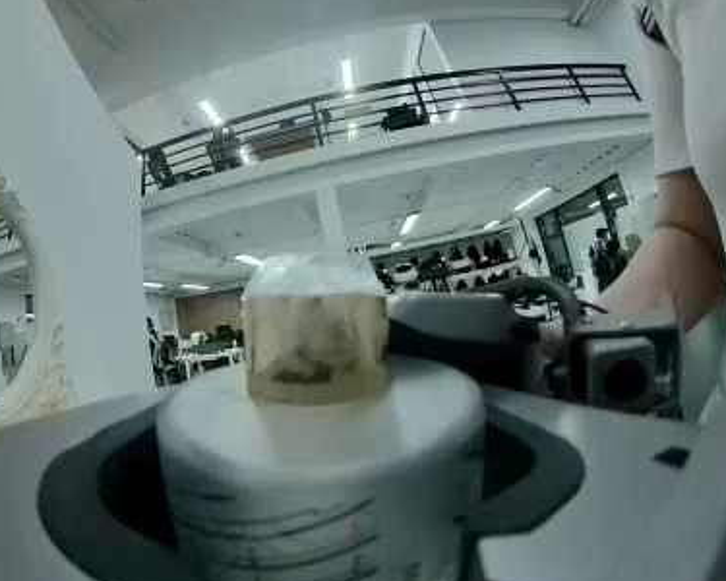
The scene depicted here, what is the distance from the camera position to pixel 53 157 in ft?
1.972

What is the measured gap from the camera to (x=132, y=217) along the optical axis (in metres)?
1.122

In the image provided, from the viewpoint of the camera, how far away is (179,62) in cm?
304.6

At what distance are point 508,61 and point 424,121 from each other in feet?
6.707

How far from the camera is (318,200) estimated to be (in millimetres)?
3018

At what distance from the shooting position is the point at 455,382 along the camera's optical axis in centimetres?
9.7

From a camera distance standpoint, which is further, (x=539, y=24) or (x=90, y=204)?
(x=539, y=24)

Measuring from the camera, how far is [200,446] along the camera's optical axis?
6.6 centimetres

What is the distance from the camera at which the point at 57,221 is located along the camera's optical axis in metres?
0.647

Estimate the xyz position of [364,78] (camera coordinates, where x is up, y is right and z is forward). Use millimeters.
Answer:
(3756, 150, 4385)

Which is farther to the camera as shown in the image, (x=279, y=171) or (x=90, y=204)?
(x=279, y=171)

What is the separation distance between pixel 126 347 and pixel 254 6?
14.773 feet

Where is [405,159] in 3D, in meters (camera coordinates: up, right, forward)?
(1.460, 0.517, 3.102)

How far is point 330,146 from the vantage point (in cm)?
303.1

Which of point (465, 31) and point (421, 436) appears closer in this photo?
point (421, 436)

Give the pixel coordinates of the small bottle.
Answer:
(320, 487)

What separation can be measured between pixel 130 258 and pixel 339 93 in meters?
3.473

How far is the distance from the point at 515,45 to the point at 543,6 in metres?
1.067
